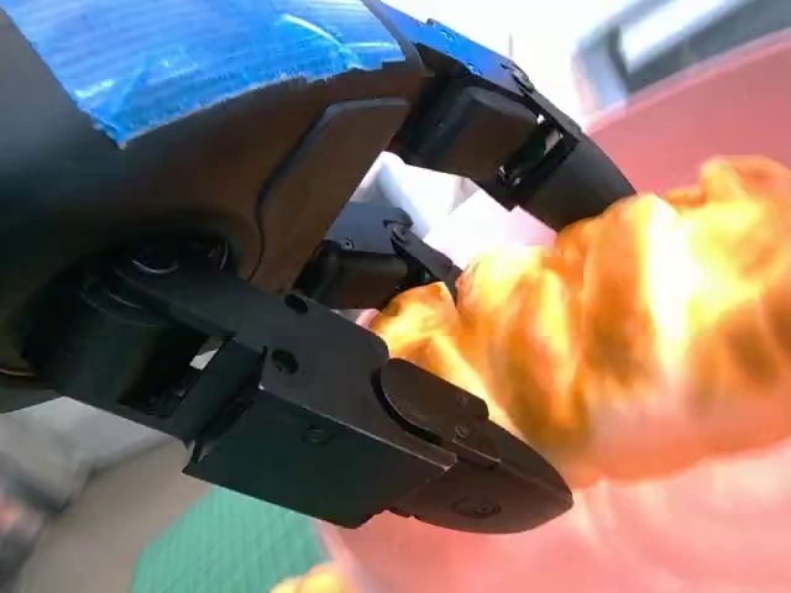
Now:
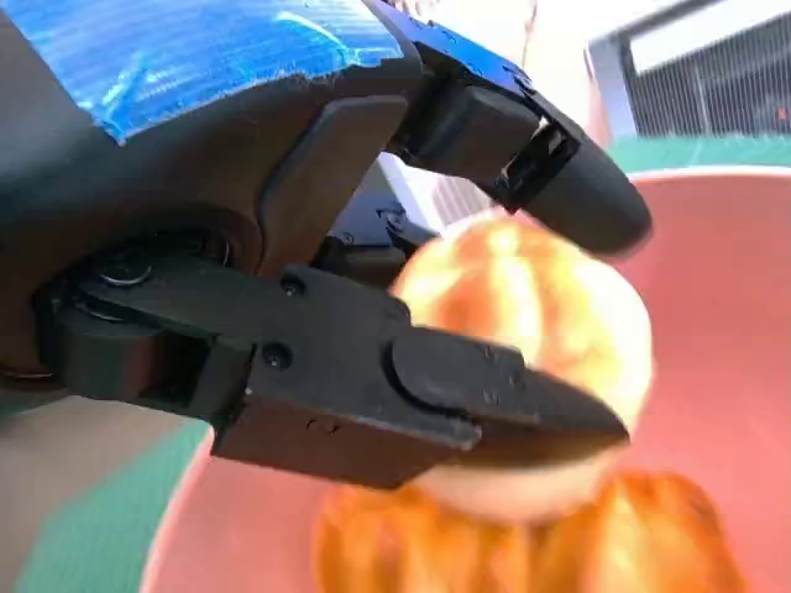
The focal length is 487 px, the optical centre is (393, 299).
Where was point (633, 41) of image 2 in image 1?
[624, 32]
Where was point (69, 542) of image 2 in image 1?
[165, 573]
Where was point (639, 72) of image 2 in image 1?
[632, 63]
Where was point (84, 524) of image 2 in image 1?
[176, 554]
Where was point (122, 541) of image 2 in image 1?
[220, 559]
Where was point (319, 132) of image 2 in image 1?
on the gripper
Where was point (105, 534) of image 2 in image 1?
[200, 557]
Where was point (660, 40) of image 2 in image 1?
[646, 25]
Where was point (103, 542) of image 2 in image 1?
[199, 564]
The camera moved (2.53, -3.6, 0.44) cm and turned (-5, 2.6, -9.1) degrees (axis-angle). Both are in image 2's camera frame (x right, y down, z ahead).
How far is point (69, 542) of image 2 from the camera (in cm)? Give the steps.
Same point in image 1: (165, 573)
Lens distortion: small
Without the rotation = (165, 573) rotated by (5, -2.6, 9.1) degrees = (111, 486)
Disparity in y = 486 - 542 = -56 px
Pixels from centre = 486 - 299 = 187 px
Depth = (focal length * move down - pixels from centre * move ahead) / disparity = (487 * (-3.6) - 187 * 0.44) / (-56) = (-1753.2 - 82.28) / (-56) = -1835.48 / (-56) = 32.8 cm
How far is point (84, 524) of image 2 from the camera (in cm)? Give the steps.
Same point in image 1: (176, 554)
Lens distortion: small
Without the rotation = (176, 554) rotated by (5, -2.6, 9.1) degrees = (124, 469)
Disparity in y = 469 - 524 = -55 px
Pixels from centre = 469 - 299 = 170 px
Depth = (focal length * move down - pixels from centre * move ahead) / disparity = (487 * (-3.6) - 170 * 0.44) / (-55) = (-1753.2 - 74.8) / (-55) = -1828 / (-55) = 33.2 cm
